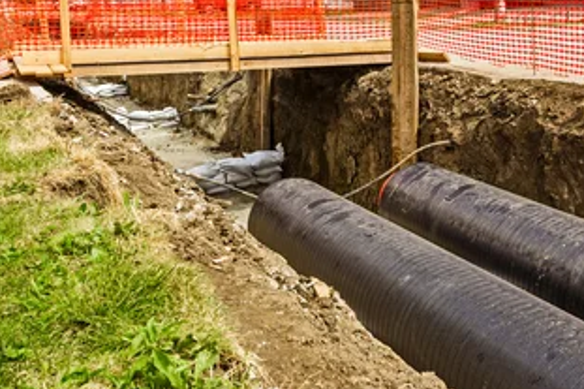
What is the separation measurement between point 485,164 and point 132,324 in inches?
228

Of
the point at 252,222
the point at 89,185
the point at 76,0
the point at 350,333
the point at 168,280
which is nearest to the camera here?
the point at 168,280

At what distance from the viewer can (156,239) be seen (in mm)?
4071

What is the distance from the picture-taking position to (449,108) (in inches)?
341

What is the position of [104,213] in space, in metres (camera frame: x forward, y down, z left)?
(4.45, 0.11, 1.06)

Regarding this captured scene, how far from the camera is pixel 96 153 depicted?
6627 mm

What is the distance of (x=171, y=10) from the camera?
10.9m

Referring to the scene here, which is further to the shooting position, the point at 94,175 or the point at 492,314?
the point at 94,175

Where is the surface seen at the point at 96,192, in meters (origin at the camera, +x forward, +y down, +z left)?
(5.02, -0.01, 1.24)

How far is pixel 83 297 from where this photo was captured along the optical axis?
125 inches

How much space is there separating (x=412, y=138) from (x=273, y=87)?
4757 mm

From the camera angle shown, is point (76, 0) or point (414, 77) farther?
point (76, 0)

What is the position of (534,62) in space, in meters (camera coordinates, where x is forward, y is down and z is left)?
(9.16, -1.56, -2.87)

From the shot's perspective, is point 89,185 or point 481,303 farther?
point 89,185

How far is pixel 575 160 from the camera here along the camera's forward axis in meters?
6.94

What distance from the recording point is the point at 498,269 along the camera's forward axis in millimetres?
5572

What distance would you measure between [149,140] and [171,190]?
10.5 meters

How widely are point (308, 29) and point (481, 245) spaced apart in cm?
644

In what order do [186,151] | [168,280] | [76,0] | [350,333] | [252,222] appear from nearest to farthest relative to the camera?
[168,280]
[350,333]
[252,222]
[76,0]
[186,151]

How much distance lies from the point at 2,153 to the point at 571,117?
4864mm

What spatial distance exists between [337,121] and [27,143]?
217 inches

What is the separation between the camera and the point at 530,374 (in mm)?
3656

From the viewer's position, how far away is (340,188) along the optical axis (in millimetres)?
10837
